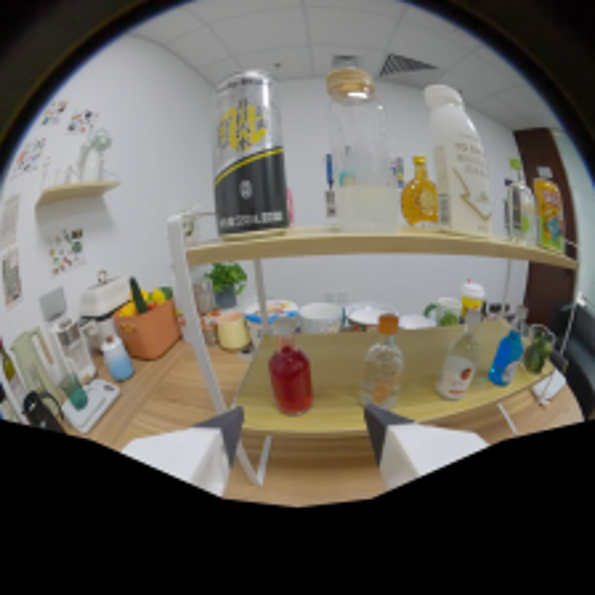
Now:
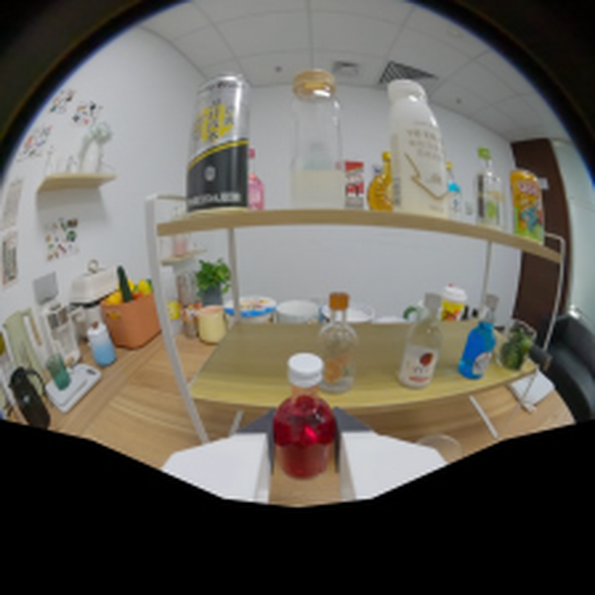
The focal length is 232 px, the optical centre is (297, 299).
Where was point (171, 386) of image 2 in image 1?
[196, 399]
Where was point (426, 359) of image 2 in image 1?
[465, 374]
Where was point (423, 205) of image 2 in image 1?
[472, 226]
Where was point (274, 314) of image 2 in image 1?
[298, 320]
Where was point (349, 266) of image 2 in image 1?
[362, 261]
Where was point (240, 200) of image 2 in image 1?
[282, 219]
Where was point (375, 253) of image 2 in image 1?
hidden
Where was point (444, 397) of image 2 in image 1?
[478, 406]
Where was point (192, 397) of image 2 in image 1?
hidden
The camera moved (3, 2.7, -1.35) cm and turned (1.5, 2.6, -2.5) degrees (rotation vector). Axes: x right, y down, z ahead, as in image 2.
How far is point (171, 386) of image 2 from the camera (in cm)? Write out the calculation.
Match in image 1: (196, 399)
Lens distortion: too large to triangulate
Depth: about 43.5 cm
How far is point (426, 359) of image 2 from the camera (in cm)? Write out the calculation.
Match in image 1: (465, 374)
Lens distortion: too large to triangulate
Depth: about 19.3 cm
